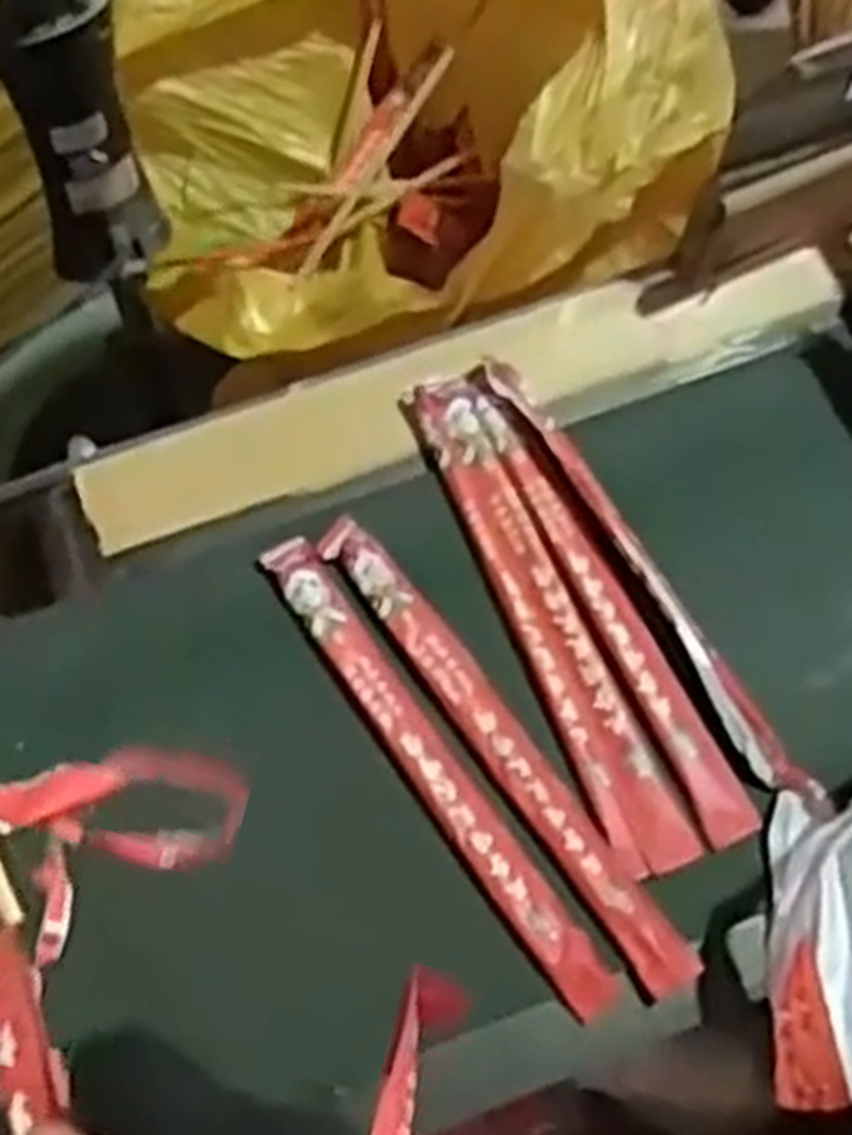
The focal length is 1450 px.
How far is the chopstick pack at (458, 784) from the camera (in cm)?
78.6
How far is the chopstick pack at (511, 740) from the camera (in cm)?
79.0
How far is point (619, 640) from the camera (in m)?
0.825
